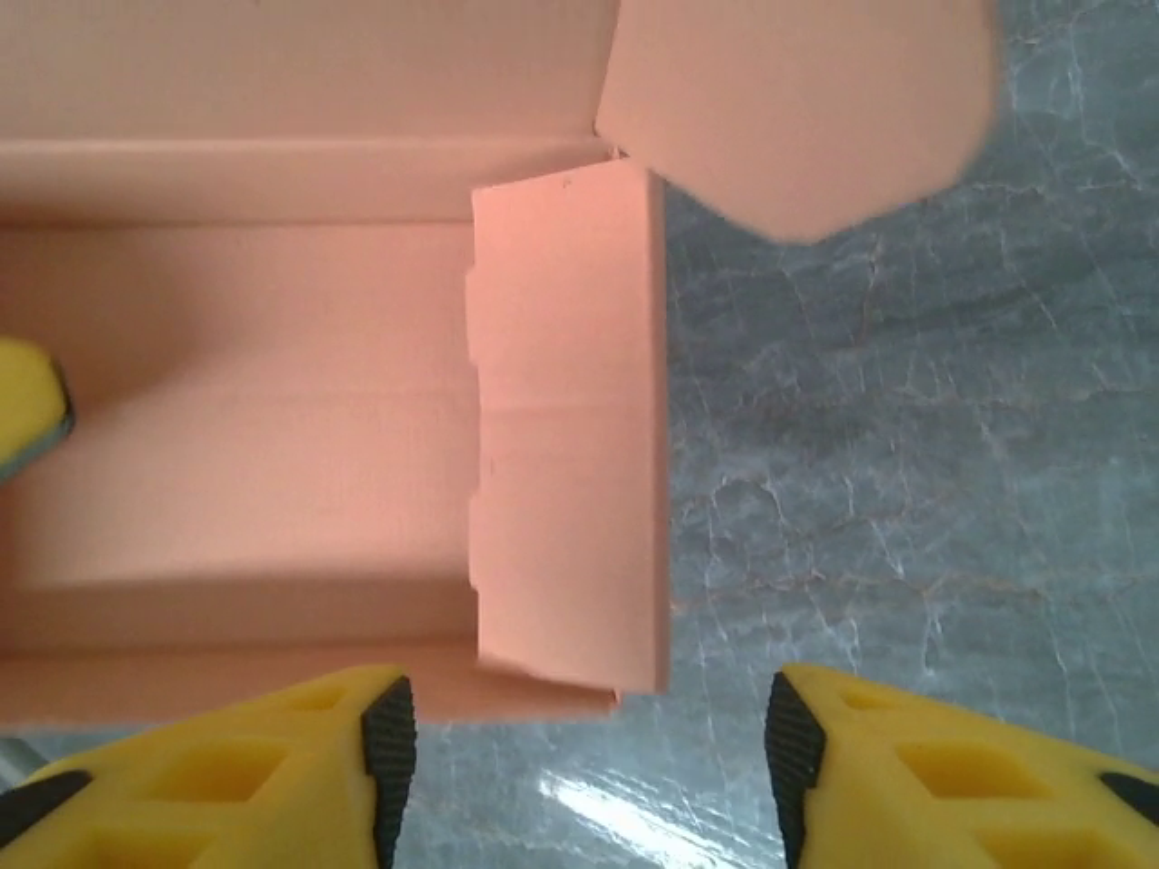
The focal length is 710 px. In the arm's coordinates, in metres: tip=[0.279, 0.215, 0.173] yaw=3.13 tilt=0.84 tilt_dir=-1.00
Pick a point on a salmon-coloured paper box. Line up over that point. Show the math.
Salmon-coloured paper box: at (332, 252)
Spot straight below the gripper: (849, 628)
Offset right in the picture: about -0.078 m
Offset up in the picture: about 0.090 m
Picture right, in the arm's axes = (cos(yaw), sin(yaw)) = (cos(3.13), sin(3.13)) = (-1.000, 0.012)
Picture up, in the arm's axes = (-sin(yaw), cos(yaw)) = (-0.012, -1.000)
Move = offset right * picture right + offset up * picture up = -0.078 * (-1.000, 0.012) + 0.090 * (-0.012, -1.000) = (0.077, -0.091) m
New position = tip + move = (0.279, 0.215) + (0.077, -0.091) = (0.356, 0.124) m
Distance to move = sqrt(0.077^2 + (-0.091)^2) = 0.119 m
Lined up before moving (within 0.02 m)? 0.119 >= 0.02, so no
